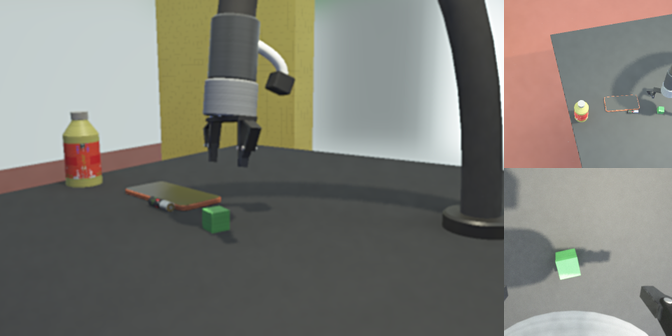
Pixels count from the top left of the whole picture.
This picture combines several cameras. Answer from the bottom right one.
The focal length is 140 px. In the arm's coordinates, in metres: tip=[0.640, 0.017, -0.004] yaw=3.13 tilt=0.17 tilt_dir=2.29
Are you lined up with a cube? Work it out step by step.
Cube: pixel (567, 263)
Spot straight below the gripper: (567, 248)
Error right in the picture ≈ -0.002 m
Error up in the picture ≈ -0.009 m
Picture right, in the arm's axes = (cos(yaw), sin(yaw)) = (cos(3.13), sin(3.13)) = (-1.000, 0.012)
Picture up, in the arm's axes = (-sin(yaw), cos(yaw)) = (-0.012, -1.000)
Move = error right · picture right + error up · picture up = -0.002 · (-1.000, 0.012) + (-0.009) · (-0.012, -1.000) = (0.002, 0.009) m
Goal = tip + move = (0.640, 0.017) + (0.002, 0.009) = (0.642, 0.026) m
Length of the move = √(0.002² + 0.009²) = 0.009 m
Lined up (within 0.02 m)? 0.009 < 0.02, so yes
